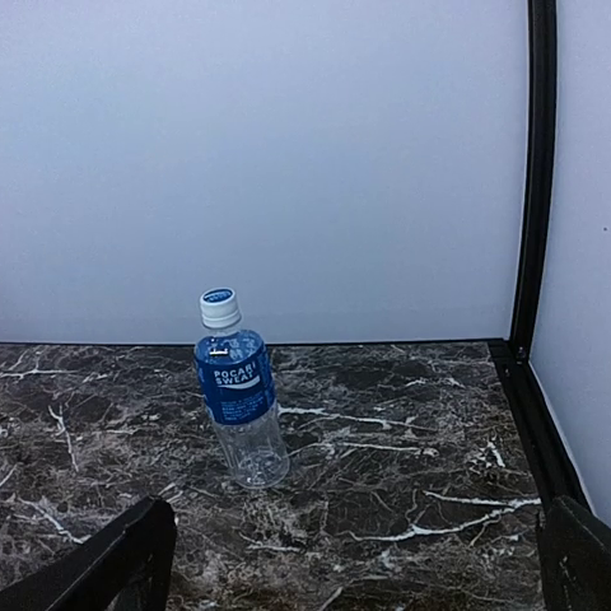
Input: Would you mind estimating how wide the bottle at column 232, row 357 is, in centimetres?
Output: 6.2 cm.
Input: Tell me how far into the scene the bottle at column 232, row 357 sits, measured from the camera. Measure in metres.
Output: 0.342 m.
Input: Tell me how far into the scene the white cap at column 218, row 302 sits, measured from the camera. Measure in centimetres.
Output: 33.4 cm.
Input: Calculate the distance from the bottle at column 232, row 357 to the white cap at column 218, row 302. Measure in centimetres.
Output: 4.6 cm.
